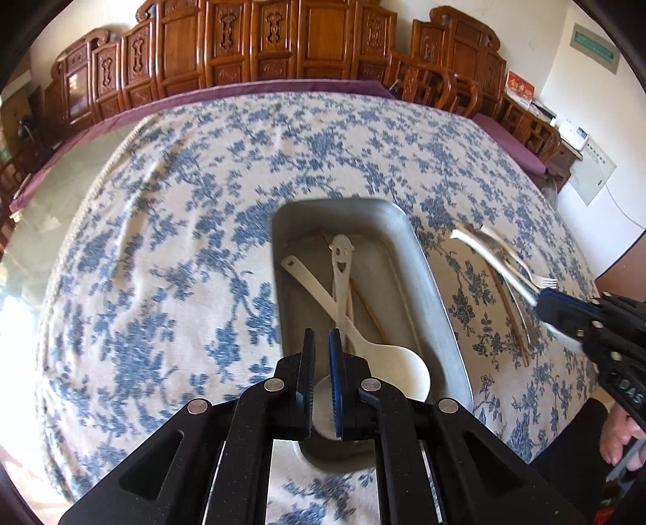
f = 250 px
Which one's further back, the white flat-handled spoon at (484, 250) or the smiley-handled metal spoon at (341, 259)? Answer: white flat-handled spoon
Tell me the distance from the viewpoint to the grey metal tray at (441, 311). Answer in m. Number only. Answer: 0.173
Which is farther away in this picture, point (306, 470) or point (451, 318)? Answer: point (451, 318)
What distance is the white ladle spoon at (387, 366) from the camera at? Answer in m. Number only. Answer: 0.175
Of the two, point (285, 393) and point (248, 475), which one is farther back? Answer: point (285, 393)
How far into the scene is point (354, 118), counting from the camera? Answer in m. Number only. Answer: 0.441
